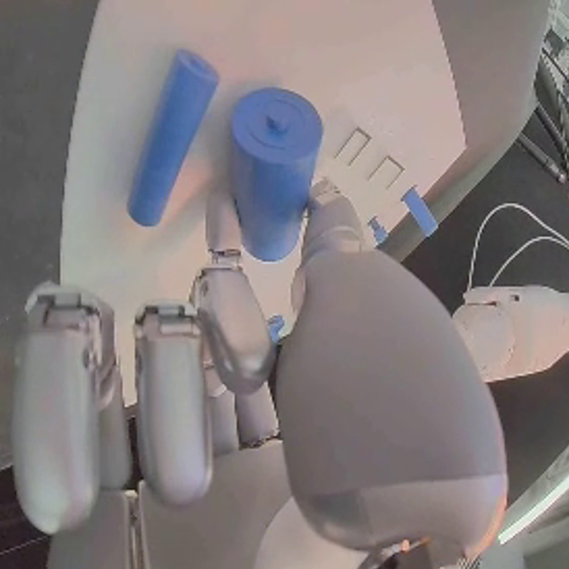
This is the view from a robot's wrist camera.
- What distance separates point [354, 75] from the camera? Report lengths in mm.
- 116 millimetres
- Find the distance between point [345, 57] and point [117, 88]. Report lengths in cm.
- 9.1 centimetres
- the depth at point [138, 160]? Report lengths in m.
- 0.087 metres
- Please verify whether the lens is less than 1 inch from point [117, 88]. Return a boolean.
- False
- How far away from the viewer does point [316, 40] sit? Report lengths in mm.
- 91 millimetres
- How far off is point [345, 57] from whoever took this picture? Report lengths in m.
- 0.105 metres
